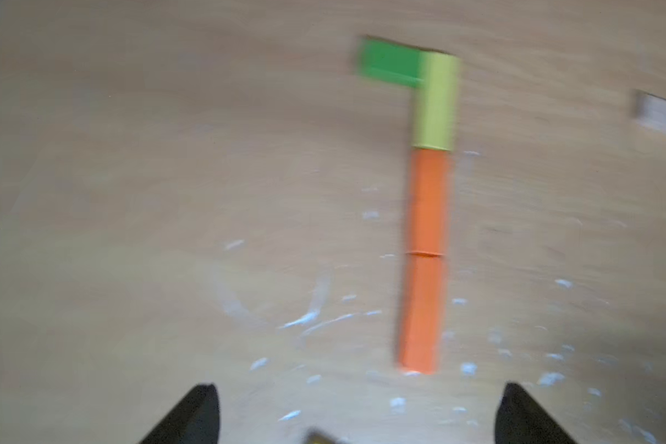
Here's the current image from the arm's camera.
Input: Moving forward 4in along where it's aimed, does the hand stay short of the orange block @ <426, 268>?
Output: Yes.
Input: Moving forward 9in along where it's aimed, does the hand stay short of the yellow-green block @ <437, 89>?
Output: Yes.
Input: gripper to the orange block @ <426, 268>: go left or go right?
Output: Right.
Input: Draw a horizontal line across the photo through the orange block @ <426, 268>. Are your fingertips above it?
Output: No.
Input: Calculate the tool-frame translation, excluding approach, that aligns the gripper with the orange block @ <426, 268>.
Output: Right by 2.6in / down by 4.3in.
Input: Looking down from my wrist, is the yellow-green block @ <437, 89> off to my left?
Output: No.
